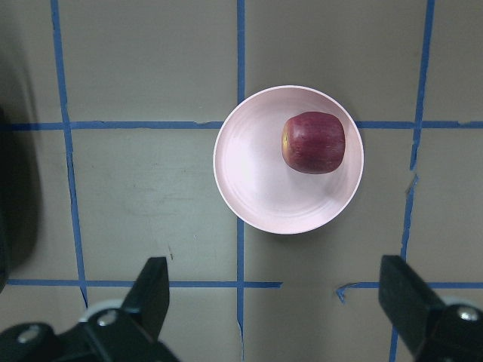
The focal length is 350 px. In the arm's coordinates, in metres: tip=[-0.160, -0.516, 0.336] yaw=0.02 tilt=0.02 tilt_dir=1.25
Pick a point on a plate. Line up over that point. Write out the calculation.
Plate: at (277, 199)
Spot straight below the gripper: (260, 163)
Error right in the image ≈ 0.024 m
Error up in the image ≈ -0.051 m
Image right, in the arm's axes = (cos(yaw), sin(yaw)) = (cos(0.02), sin(0.02)) = (1.000, 0.020)
Image up, in the arm's axes = (-sin(yaw), cos(yaw)) = (-0.020, 1.000)
Move = error right × image right + error up × image up = 0.024 × (1.000, 0.020) + (-0.051) × (-0.020, 1.000) = (0.025, -0.051) m
New position = tip + move = (-0.160, -0.516) + (0.025, -0.051) = (-0.135, -0.567) m
Distance to move = √(0.025² + (-0.051)²) = 0.057 m
Already lined up (within 0.02 m)? 0.057 ≥ 0.02, so no
